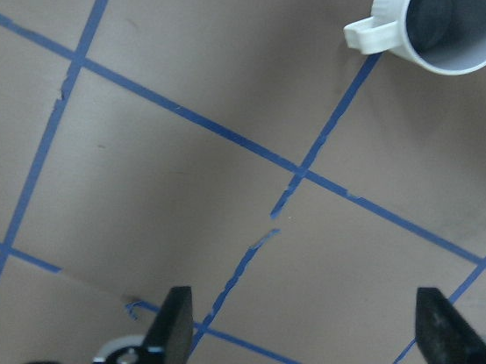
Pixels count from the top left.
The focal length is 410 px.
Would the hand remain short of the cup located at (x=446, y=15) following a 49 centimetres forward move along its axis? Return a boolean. False
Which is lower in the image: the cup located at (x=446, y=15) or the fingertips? The fingertips
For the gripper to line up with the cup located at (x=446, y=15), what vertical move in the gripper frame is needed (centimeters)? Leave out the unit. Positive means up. 16.1
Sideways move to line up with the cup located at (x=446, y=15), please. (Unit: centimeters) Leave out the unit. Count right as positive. 14.8
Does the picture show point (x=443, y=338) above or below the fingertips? Below
